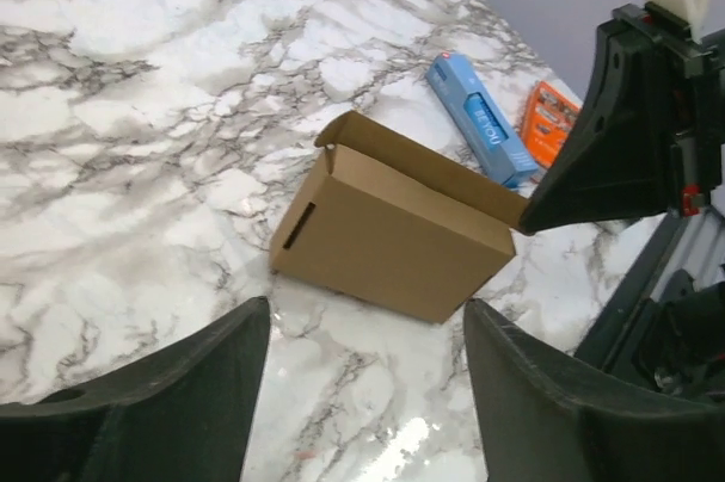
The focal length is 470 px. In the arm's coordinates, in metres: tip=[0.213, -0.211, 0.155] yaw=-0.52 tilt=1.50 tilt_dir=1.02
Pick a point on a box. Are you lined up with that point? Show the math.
Box: pixel (391, 226)
Spot straight below the gripper: (258, 422)
Offset right in the image ≈ 0.043 m
Offset up in the image ≈ 0.095 m
Image right, in the arm's axes = (cos(yaw), sin(yaw)) = (cos(-0.52), sin(-0.52)) = (0.868, -0.497)
Image up, in the arm's axes = (-sin(yaw), cos(yaw)) = (0.497, 0.868)
Move = offset right × image right + offset up × image up = 0.043 × (0.868, -0.497) + 0.095 × (0.497, 0.868) = (0.085, 0.061) m
New position = tip + move = (0.213, -0.211) + (0.085, 0.061) = (0.298, -0.150) m
Length of the move = √(0.085² + 0.061²) = 0.105 m
Lined up (within 0.02 m)? 0.105 ≥ 0.02, so no
